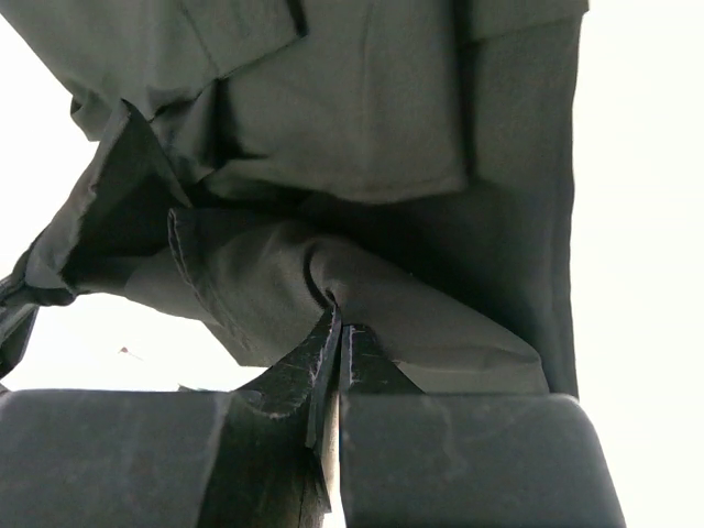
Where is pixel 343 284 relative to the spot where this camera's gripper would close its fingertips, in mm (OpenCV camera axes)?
(-1, -11, 6)

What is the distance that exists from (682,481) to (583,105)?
20.4cm

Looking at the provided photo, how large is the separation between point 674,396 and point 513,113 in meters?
0.144

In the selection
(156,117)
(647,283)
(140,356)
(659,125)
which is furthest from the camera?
(140,356)

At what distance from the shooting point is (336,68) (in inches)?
6.19

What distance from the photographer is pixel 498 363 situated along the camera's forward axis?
173 mm

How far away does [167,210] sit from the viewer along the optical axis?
0.220 m

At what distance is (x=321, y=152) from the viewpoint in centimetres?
18.0

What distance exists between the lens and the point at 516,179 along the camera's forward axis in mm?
149

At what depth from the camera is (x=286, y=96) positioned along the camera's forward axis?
0.177 meters

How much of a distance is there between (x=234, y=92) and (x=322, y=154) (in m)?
0.051

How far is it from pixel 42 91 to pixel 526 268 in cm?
35.1

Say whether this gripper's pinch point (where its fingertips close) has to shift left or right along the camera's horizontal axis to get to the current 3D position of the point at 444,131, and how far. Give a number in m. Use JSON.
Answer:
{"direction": "right", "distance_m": 0.034}

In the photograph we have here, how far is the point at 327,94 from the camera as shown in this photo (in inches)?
6.50

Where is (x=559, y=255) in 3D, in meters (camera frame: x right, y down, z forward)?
(0.075, -0.002, 0.163)

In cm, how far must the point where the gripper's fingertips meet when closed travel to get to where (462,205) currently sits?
6.2

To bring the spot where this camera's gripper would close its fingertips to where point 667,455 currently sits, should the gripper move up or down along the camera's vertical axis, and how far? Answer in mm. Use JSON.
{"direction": "down", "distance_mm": 77}

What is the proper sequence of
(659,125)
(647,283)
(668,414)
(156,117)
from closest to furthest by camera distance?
(659,125), (647,283), (668,414), (156,117)

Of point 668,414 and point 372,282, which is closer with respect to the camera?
point 372,282

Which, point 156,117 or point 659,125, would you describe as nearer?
point 659,125

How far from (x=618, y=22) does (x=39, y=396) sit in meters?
0.143

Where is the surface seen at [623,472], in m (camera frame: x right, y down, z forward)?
(0.146, 0.118, 0.238)

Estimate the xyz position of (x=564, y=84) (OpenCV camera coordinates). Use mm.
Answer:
(60, -52, 127)

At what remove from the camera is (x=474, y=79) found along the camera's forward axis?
138 mm

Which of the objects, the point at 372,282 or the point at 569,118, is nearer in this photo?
the point at 569,118

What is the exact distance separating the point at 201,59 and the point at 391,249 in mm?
115

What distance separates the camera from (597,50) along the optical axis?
0.119 m
